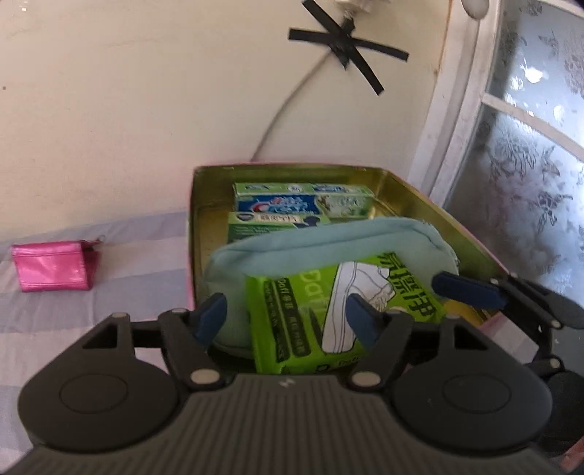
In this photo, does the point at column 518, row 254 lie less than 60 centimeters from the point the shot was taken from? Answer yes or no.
yes
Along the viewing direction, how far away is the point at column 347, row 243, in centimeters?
21.9 centimeters
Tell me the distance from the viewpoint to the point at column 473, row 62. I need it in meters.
0.343 meters
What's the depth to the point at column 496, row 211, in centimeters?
40.7 centimeters
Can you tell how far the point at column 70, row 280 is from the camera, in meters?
0.203 meters
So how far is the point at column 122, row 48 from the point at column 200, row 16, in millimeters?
96 millimeters
